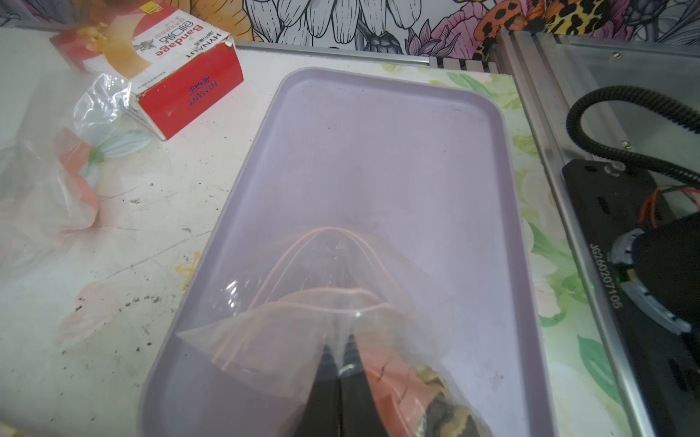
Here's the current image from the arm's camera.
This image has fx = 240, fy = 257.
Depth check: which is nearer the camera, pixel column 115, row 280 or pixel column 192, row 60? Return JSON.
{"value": "pixel column 115, row 280"}
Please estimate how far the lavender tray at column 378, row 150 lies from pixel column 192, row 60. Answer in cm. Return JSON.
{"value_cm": 18.2}
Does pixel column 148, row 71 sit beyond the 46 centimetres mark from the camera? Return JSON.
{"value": false}
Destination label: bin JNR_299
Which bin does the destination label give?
JNR_299
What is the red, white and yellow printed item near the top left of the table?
A bandage box
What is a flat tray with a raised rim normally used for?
It is used for holding or carrying items.
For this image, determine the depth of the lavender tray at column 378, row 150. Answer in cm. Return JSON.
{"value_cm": 22.8}
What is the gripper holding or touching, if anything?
It is at a clear plastic bag with something inside.
